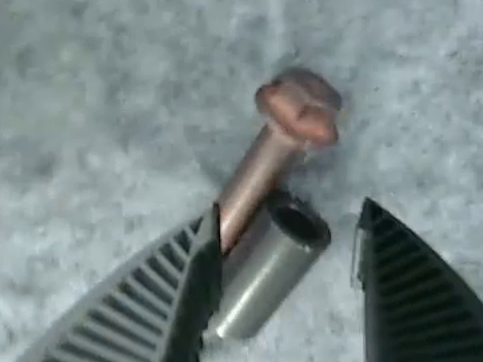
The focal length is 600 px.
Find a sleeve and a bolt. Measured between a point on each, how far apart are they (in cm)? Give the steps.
Sleeve: pixel (267, 271), depth ≈ 13.5 cm
Bolt: pixel (280, 138), depth ≈ 12.9 cm
Gap in the image plane ≈ 3.0 cm
Depth gap = 13.5 - 12.9 = 0.6 cm
Total distance = √(gap in the image plane² + depth gap²) = √(3.0² + 0.6²) = 3.1 cm
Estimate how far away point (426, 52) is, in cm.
12.6
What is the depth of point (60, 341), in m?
0.09
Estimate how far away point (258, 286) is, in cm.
13.6
